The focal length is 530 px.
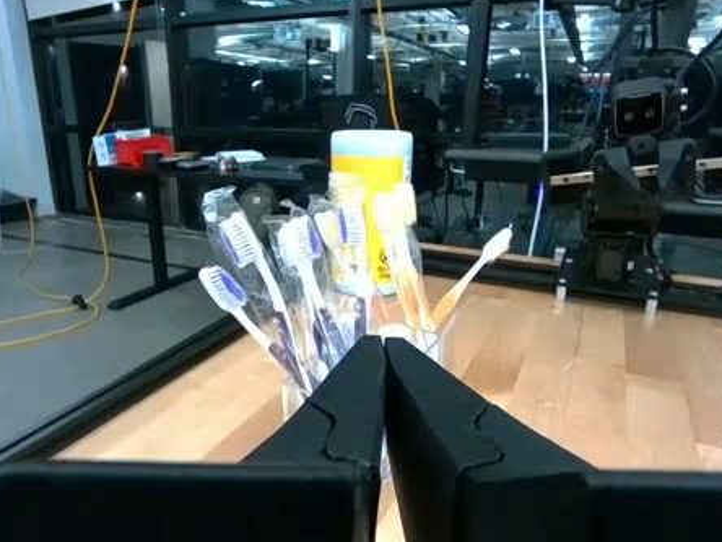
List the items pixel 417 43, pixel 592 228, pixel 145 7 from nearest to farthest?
pixel 592 228, pixel 417 43, pixel 145 7

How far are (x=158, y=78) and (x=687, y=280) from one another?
423.0 centimetres

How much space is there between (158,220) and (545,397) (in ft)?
9.338

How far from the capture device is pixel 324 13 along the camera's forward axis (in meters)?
3.547

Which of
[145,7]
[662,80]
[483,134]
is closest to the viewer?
[662,80]

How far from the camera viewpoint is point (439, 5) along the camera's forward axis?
3268 millimetres

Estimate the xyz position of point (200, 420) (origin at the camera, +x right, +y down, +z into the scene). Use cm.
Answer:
(-13.3, 12.4, 43.0)

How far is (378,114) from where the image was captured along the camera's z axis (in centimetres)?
327.5

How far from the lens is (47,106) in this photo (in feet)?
15.089

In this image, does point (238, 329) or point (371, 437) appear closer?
point (371, 437)

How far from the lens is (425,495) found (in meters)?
0.073

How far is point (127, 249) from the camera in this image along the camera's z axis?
3.835 m

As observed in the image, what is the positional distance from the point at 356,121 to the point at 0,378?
2356 millimetres

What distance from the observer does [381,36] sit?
332.7 centimetres

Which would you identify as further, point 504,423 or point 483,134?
point 483,134

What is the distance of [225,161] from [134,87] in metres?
2.294

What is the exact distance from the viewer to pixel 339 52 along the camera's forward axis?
3573 mm

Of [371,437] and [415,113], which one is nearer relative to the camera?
[371,437]

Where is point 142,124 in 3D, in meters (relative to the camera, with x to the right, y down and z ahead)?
(-1.820, -1.216, 4.252)

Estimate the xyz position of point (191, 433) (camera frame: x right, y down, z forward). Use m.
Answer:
(-0.136, 0.130, 0.412)

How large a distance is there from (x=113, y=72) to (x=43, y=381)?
10.322 feet

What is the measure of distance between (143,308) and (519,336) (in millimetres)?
2624

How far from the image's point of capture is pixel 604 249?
0.709 m
